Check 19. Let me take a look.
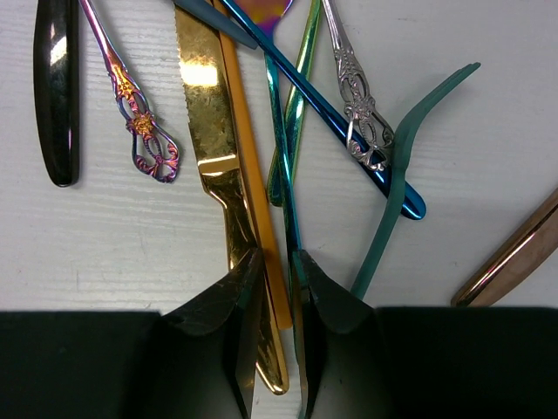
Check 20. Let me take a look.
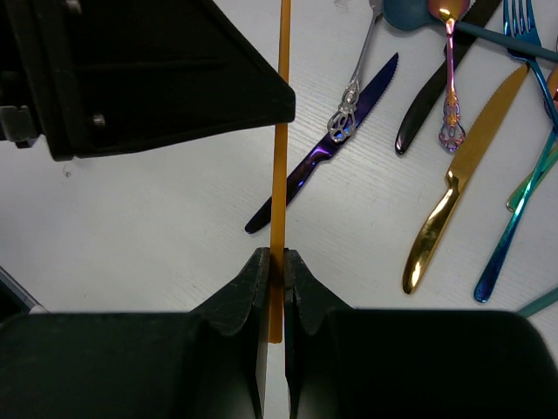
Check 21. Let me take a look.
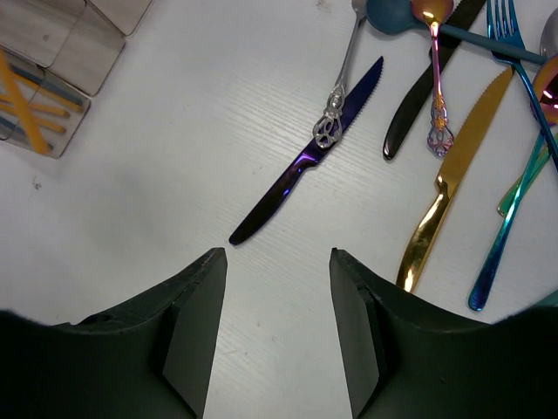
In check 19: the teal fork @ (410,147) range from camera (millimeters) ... 138
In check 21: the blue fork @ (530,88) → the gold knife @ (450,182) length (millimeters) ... 94
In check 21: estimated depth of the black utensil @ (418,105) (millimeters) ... 286
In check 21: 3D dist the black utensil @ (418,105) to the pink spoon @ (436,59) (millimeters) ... 40
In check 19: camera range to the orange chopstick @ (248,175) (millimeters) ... 146
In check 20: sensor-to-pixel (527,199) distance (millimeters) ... 263
